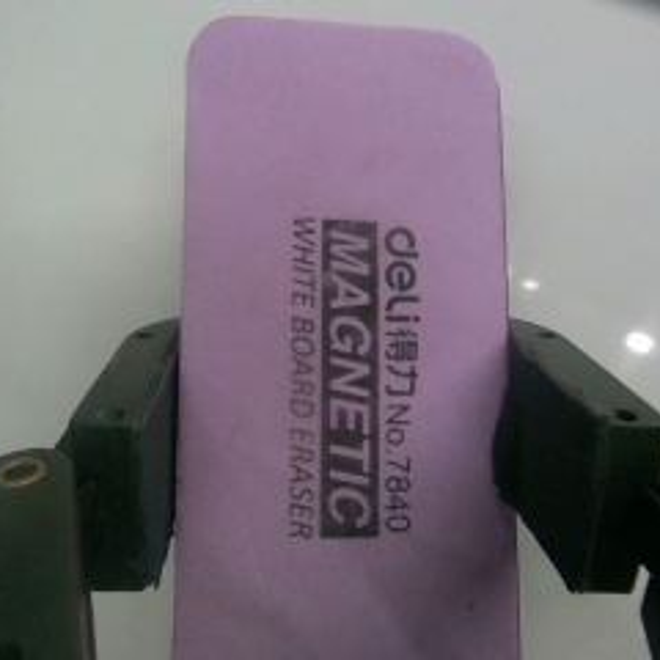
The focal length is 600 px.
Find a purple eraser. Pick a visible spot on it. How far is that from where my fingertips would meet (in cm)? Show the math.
Where the fingertips would meet: at (332, 364), depth ~ 11.2 cm
Purple eraser: at (347, 556), depth ~ 8.4 cm
Forward = object depth - fingertip depth = 8.4 - 11.2 = -2.8 cm
Right of the fingertips ~ 0.0 cm
Down from the fingertips ~ 2.6 cm
Distance = sqrt(forward**2 + right**2 + down**2) = sqrt((-2.8)**2 + 0.0**2 + 2.6**2) = 3.8 cm
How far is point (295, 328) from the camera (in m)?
0.087
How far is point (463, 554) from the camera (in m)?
0.086
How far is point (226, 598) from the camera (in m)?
0.082
